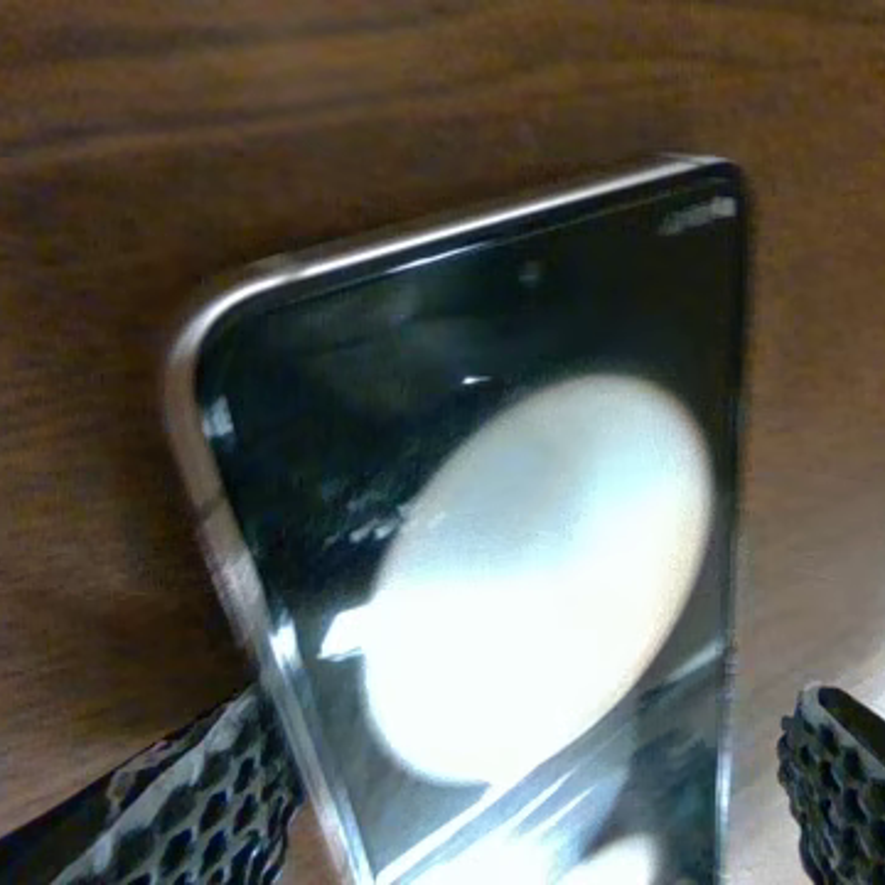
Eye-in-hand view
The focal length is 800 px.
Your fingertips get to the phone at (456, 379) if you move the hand 0.4 in to the left, 1.6 in up and 0.3 in forward.
